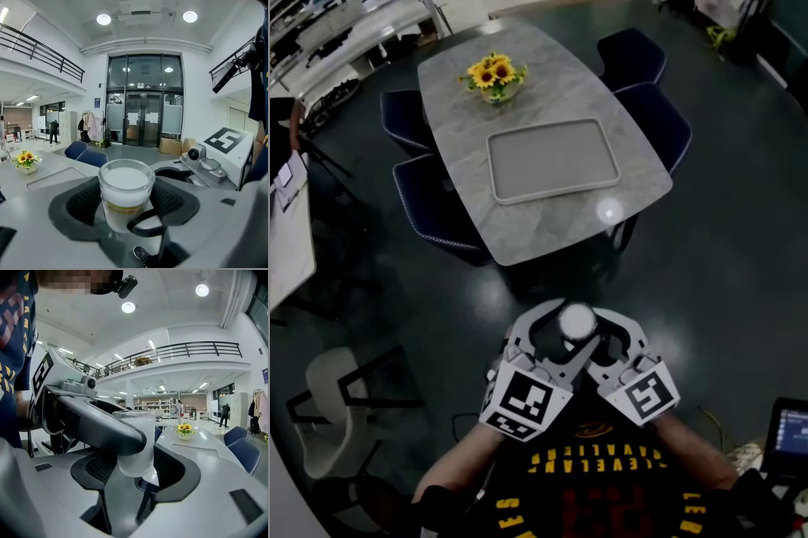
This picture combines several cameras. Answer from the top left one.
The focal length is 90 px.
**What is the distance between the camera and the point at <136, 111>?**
Roughly 3.85 meters from the viewpoint.

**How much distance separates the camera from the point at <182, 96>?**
Maybe 3.61 meters.

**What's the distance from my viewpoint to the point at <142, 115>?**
About 3.85 meters from the camera.

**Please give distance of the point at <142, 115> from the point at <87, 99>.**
Around 2.71 meters.

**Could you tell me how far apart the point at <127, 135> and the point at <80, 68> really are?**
It comes to 3.96 meters.

